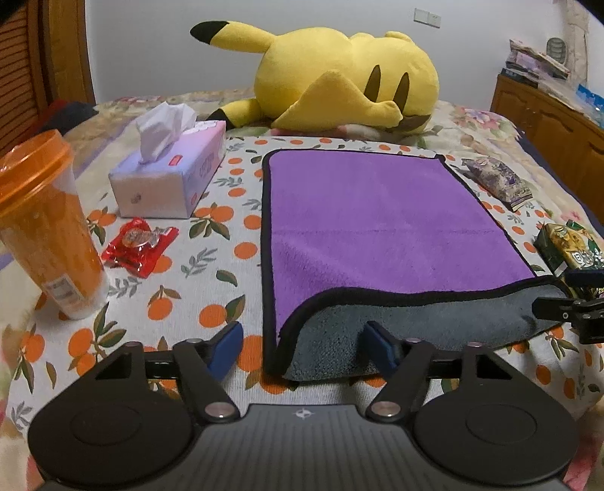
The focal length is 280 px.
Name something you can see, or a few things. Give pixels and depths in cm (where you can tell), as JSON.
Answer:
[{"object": "purple towel", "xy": [381, 223], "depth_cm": 27.7}, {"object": "red wrapper", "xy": [140, 242], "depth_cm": 22.1}, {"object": "orange cup", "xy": [45, 223]}, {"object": "wooden cabinet", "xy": [551, 113]}, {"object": "yellow plush", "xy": [340, 83], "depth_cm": 37.5}, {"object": "grey underside", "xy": [396, 325], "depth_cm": 17.0}]

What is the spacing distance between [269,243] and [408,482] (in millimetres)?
221

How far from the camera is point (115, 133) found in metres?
0.459

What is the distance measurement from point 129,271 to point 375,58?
21.42 inches

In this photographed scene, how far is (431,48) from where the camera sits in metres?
1.156

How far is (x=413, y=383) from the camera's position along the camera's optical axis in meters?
0.071

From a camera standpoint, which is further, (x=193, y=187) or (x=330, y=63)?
(x=330, y=63)

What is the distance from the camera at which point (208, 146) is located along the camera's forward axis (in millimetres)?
283

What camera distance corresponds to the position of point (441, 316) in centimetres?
18.1

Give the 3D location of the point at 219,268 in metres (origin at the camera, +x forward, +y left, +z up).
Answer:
(0.224, 0.070, -0.006)

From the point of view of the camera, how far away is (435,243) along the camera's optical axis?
262mm

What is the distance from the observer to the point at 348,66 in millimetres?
428

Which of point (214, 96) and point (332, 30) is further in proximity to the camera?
point (214, 96)

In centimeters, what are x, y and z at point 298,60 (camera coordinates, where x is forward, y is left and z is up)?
(40.8, 1.2, 35.8)

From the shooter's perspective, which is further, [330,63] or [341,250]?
[330,63]

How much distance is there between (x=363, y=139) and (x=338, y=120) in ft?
0.296

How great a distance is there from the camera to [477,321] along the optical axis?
0.593 ft

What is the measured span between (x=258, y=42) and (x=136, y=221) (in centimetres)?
41.4
